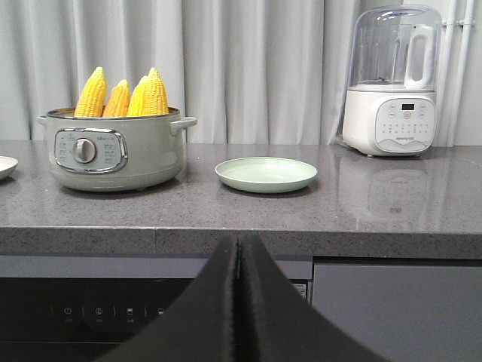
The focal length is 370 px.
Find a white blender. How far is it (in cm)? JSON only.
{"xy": [388, 121], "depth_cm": 89.7}
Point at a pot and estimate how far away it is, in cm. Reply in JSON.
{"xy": [116, 154], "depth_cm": 60.4}
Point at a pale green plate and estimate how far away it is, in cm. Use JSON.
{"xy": [263, 175], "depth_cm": 75.6}
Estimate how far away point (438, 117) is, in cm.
109.6
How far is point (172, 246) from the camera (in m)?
0.525
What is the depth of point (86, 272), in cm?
54.8
